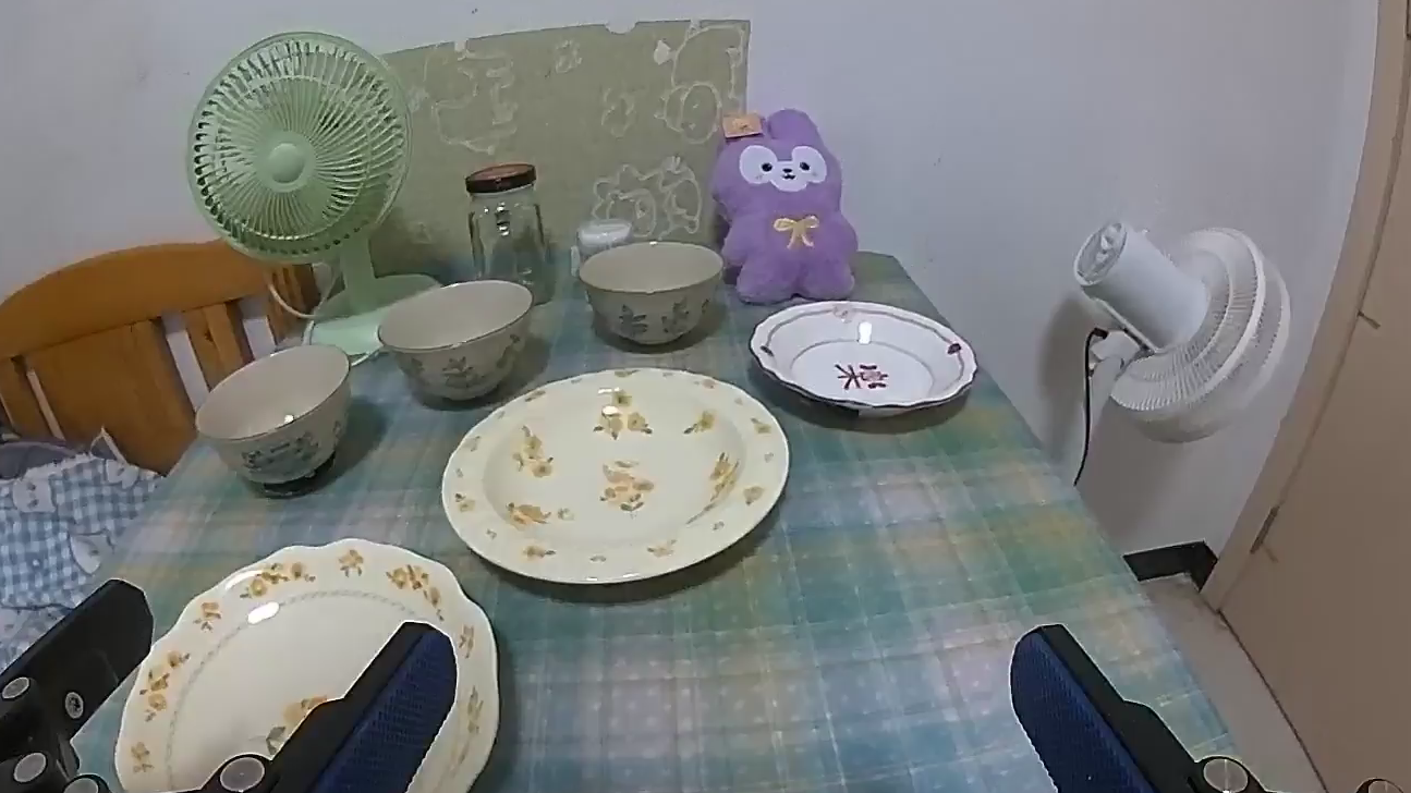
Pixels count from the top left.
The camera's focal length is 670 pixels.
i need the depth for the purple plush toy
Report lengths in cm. 63.3 cm
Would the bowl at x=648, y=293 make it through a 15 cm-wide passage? yep
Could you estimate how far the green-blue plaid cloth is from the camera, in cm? 25.4 cm
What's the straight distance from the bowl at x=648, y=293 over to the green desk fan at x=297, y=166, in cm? 32.4 cm
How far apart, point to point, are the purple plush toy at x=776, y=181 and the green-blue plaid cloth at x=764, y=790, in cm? 55.3 cm
